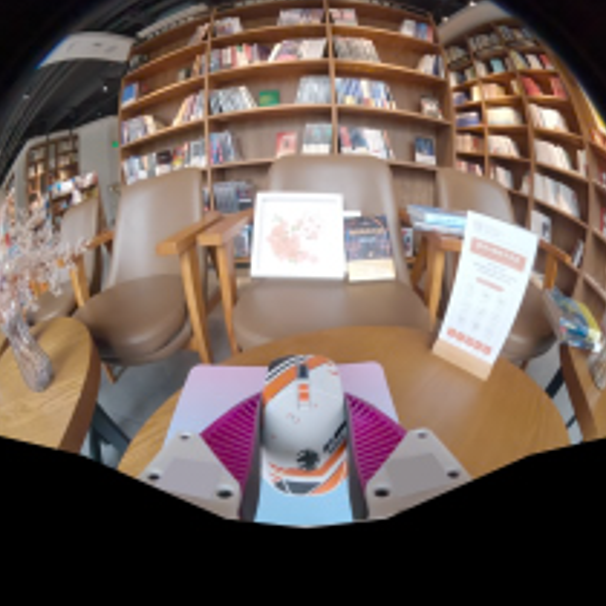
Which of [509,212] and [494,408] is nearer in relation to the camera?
[494,408]

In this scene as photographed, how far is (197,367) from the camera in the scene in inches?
12.81

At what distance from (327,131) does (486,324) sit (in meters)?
1.584

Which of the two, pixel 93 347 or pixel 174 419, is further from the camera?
pixel 93 347

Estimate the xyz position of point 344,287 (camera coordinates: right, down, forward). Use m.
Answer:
(0.119, -0.045, 0.714)

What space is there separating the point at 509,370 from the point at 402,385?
0.194 m

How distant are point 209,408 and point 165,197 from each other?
0.882 m

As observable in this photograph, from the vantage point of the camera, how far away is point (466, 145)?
2.258m

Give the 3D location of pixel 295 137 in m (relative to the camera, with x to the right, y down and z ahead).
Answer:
(-0.057, -1.216, 1.566)

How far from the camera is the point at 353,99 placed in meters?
1.213

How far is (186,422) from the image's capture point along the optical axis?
9.78 inches

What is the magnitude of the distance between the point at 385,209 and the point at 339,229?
193mm

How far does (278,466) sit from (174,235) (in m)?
0.630

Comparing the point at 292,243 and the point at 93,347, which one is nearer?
the point at 93,347

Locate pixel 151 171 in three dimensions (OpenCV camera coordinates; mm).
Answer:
(-1201, -1028, 1518)

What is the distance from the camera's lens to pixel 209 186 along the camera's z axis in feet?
5.235

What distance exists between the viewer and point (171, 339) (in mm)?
622

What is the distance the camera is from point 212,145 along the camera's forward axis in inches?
55.59

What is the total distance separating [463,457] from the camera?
0.626 feet

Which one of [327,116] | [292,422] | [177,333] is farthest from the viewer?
[327,116]

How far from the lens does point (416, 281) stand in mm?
991

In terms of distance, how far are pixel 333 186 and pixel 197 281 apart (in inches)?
21.50

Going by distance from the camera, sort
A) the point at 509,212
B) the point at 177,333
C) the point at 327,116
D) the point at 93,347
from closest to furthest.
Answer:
the point at 93,347 → the point at 177,333 → the point at 509,212 → the point at 327,116
